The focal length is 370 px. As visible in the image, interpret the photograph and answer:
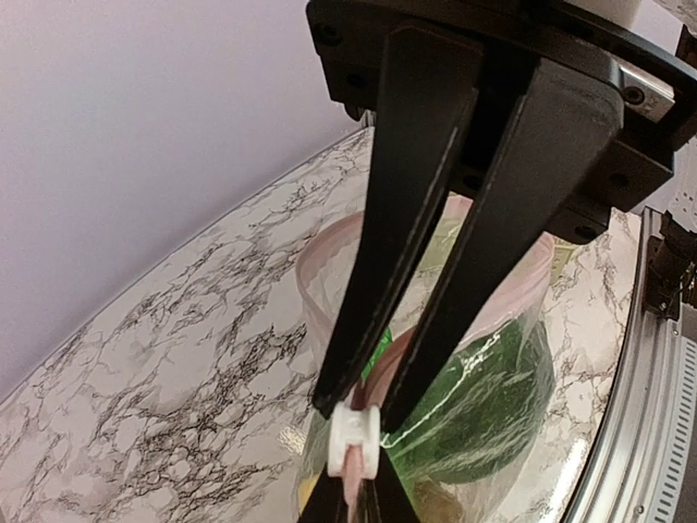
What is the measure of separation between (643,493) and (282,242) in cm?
63.2

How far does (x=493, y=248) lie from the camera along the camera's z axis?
6.4 centimetres

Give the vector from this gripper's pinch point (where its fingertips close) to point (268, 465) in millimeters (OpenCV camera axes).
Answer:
(-95, 159, 259)

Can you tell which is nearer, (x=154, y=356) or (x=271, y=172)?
(x=154, y=356)

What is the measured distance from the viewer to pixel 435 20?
0.061m

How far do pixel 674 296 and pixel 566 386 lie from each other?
0.267 m

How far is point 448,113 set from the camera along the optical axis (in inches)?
2.48

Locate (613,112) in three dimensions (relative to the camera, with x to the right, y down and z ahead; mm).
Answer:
(48, -29, 52)

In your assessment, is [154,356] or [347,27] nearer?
[347,27]

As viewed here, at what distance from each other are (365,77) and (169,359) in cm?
48.4

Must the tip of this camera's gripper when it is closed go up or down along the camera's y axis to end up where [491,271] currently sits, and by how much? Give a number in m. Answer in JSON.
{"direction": "up", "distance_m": 0.053}

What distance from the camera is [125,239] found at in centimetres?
55.5

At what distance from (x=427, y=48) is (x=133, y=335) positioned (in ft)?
1.895

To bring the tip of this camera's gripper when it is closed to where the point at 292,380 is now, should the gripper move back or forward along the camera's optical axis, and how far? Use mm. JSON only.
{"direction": "forward", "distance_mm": 334}

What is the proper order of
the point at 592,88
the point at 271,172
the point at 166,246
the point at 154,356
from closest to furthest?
the point at 592,88, the point at 154,356, the point at 166,246, the point at 271,172

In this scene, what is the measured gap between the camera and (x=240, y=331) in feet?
1.594

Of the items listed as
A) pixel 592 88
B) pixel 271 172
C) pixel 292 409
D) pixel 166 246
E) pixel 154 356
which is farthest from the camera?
pixel 271 172

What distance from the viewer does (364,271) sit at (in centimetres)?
6.8

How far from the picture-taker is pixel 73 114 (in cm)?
40.4

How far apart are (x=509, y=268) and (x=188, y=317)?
0.530 meters

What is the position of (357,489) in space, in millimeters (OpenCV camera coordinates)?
(0, 45, 66)

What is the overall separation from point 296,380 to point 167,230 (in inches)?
15.59

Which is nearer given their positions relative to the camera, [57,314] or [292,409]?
[292,409]

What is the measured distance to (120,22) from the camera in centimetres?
39.3

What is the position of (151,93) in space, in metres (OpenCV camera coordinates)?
(-0.333, -0.288, 0.493)

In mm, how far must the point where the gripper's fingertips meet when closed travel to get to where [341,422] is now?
31

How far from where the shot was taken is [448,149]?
6.4cm
